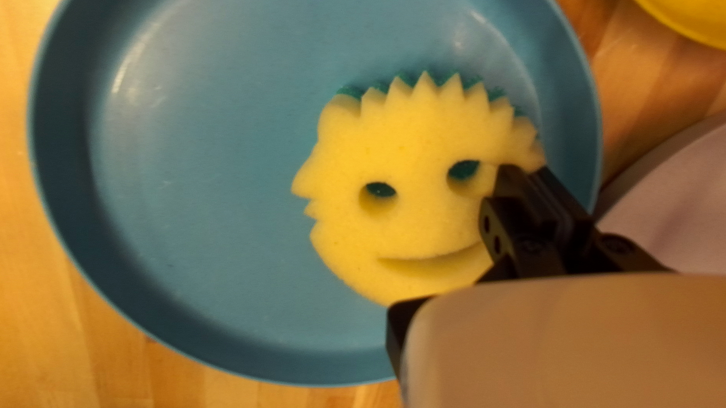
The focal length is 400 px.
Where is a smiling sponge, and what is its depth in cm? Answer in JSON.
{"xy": [394, 177], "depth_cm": 15.3}
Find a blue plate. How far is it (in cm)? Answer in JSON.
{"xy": [185, 85], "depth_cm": 17.2}
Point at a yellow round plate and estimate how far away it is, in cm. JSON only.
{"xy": [694, 17], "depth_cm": 16.8}
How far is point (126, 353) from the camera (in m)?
0.25
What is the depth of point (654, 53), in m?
0.18
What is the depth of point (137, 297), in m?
0.21
